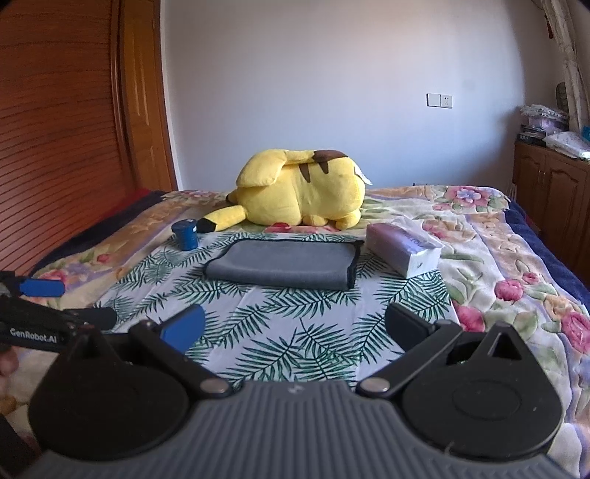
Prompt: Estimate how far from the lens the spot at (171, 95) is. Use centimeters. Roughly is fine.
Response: around 169 centimetres

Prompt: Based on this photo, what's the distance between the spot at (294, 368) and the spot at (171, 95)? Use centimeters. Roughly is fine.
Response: around 209 centimetres

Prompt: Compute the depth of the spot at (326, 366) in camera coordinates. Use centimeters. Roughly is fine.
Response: around 32 centimetres

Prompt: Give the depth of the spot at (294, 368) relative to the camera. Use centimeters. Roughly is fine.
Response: around 32 centimetres

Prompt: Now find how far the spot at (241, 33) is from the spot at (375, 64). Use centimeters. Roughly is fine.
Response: around 90 centimetres

